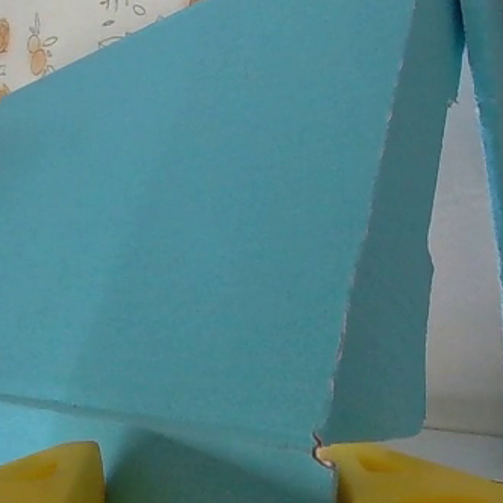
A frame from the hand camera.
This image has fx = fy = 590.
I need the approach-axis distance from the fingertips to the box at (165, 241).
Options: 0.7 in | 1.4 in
1.4 in

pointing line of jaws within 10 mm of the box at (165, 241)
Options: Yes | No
No

